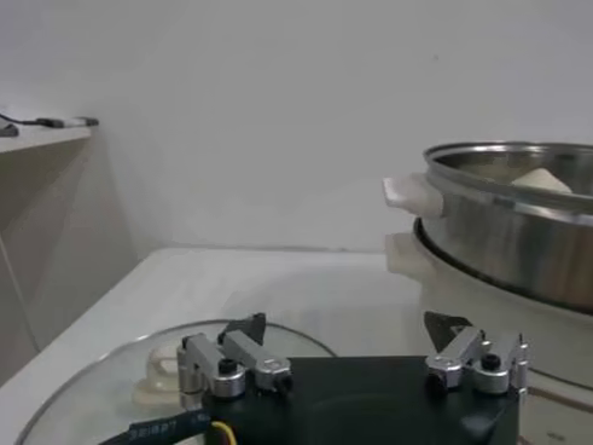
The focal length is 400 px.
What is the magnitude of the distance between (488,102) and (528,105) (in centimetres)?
6.3

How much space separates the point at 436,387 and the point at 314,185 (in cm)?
53.9

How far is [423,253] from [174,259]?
464mm

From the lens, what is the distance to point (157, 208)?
0.713 metres

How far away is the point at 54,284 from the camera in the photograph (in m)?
0.776

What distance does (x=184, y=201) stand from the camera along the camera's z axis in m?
0.704

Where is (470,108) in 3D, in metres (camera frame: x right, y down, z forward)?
(0.274, -0.179, 0.605)

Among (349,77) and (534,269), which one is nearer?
(534,269)

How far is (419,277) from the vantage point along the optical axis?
13.18 inches

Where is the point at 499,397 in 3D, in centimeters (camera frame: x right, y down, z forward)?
(7.6, 6.5, 14.2)

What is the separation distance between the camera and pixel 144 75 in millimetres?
645

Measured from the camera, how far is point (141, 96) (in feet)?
2.150

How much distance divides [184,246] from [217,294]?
19.5 centimetres

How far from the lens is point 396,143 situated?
0.635 metres

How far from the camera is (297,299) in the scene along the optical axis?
550mm

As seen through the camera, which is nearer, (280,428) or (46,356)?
(280,428)

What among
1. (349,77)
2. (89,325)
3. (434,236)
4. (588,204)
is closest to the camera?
(588,204)

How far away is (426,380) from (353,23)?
565mm

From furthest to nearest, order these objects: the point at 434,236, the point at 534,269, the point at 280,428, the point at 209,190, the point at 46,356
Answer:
the point at 209,190
the point at 46,356
the point at 434,236
the point at 534,269
the point at 280,428

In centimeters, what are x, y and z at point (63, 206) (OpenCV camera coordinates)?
(-40.9, -2.9, 72.7)

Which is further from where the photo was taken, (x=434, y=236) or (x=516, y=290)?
(x=434, y=236)

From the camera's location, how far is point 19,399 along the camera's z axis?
0.386 m

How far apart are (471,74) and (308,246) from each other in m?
0.383
